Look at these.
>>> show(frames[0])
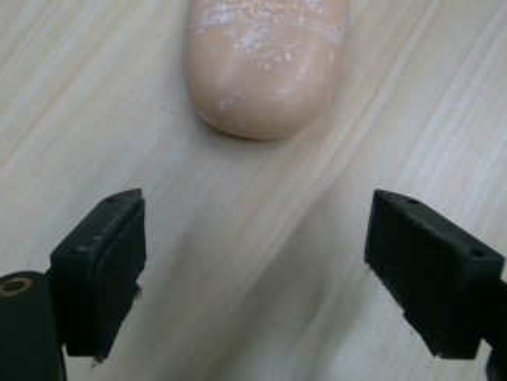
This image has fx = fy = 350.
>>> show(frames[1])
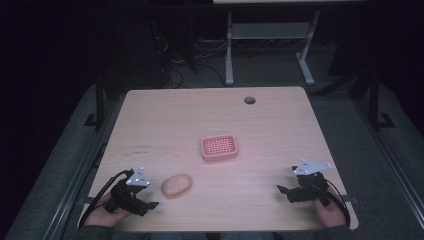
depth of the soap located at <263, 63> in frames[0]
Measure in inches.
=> 4.4
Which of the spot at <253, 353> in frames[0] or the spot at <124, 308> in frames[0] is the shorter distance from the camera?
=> spot at <124, 308> in frames[0]
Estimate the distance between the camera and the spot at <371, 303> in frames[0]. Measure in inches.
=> 4.9
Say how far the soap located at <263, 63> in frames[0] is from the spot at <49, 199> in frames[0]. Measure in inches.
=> 3.7
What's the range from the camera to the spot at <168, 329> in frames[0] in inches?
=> 4.7
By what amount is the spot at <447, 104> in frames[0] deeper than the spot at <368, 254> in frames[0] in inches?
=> 1.7
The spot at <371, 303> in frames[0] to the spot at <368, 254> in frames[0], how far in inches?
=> 1.4
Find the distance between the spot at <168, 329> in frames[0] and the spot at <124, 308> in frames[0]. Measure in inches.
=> 1.9
